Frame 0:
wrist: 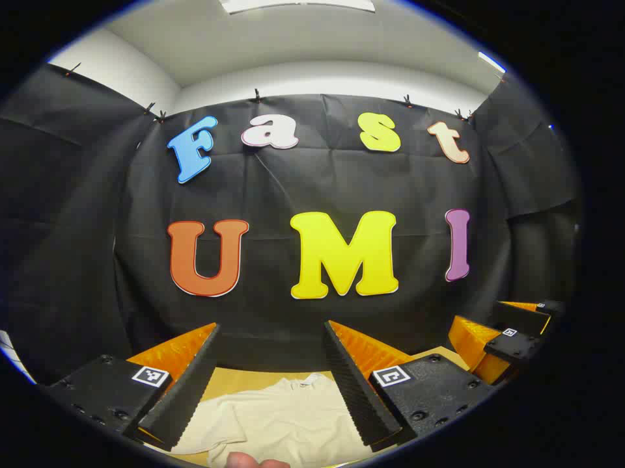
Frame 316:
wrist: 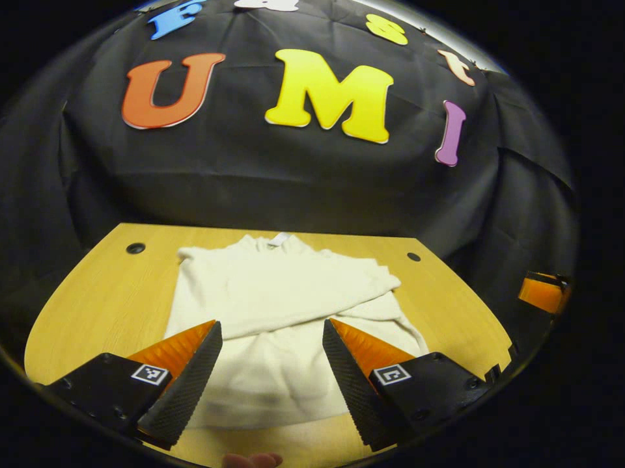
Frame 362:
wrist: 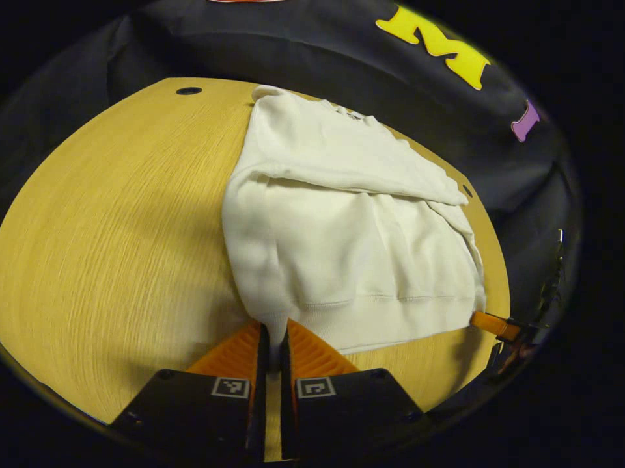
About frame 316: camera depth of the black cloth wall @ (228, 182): 0.50 m
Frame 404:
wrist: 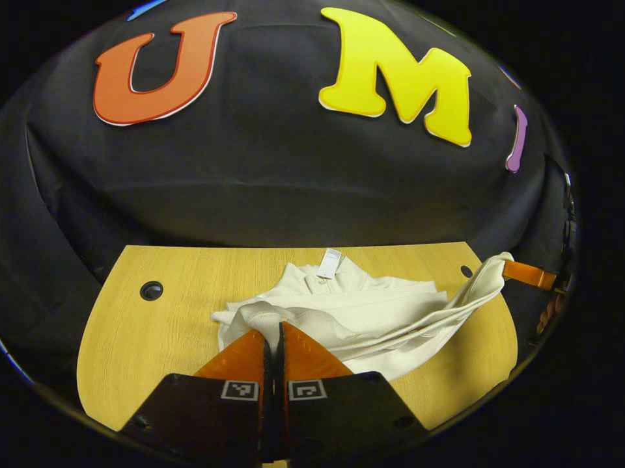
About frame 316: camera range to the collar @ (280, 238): 0.57 m
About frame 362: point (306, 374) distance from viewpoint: 0.08 m
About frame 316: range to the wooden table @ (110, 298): 0.22 m
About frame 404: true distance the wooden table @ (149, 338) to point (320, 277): 0.35 m
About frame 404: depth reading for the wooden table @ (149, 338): 0.22 m
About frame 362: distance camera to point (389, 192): 0.25 m
